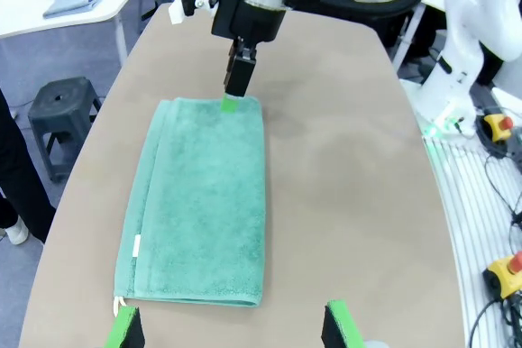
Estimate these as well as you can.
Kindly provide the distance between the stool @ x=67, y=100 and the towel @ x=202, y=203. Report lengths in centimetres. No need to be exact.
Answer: 112 cm.
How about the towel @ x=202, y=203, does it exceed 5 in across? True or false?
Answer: True.
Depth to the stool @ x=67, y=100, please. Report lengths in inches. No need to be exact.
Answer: 47 in.
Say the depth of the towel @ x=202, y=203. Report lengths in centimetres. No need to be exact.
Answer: 44 cm.
